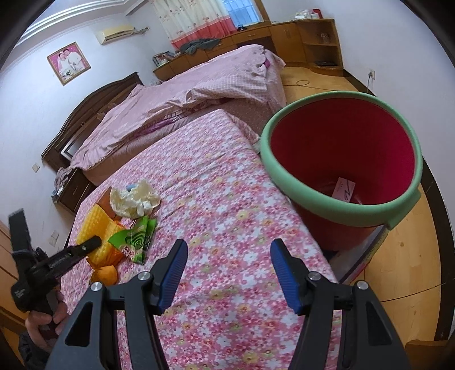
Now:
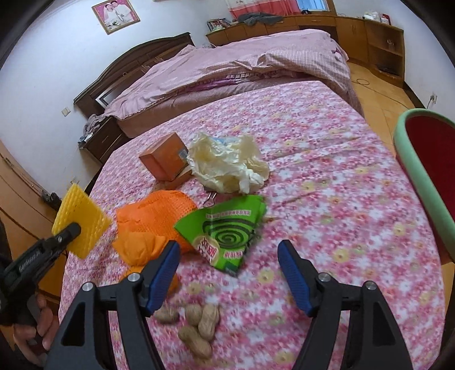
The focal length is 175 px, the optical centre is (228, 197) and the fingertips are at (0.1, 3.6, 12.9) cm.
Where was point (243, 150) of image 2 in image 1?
[140, 190]
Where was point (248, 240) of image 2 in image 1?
[145, 242]
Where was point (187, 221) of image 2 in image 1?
[115, 237]
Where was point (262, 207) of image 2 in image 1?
[153, 222]
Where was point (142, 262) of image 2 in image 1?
[101, 265]
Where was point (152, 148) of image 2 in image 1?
[99, 199]
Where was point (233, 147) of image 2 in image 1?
[133, 190]
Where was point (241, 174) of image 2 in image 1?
[137, 205]
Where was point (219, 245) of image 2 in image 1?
[135, 248]
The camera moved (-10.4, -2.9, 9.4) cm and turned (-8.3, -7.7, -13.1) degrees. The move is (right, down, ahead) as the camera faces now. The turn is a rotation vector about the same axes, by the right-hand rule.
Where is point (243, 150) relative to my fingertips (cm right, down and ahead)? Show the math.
Same point in image 1: (140, 190)
Lens distortion: too large to triangulate
Estimated depth ≈ 15.4 cm
Right of the camera ≈ 1.4 cm
Down from the camera ≈ -4.3 cm
Offset = (right, down, depth) − fingertips = (1.4, -4.3, 15.4) − (0.1, 3.6, 12.9) = (1.3, -7.9, 2.5) cm
Between the fingers? no
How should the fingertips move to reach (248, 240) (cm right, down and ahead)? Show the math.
Same point in image 1: (145, 242)
Lens distortion: too large to triangulate
Estimated depth ≈ 13.2 cm
Right of the camera = (x − centre x) × depth ÷ focal length = (248 − 228) × 13.2 ÷ 175 = 1.5 cm
Down from the camera = (y − centre y) × depth ÷ focal length = (240 − 197) × 13.2 ÷ 175 = 3.2 cm
Offset = (right, down, depth) − fingertips = (1.5, 3.2, 13.2) − (0.1, 3.6, 12.9) = (1.4, -0.4, 0.3) cm
Between the fingers? yes
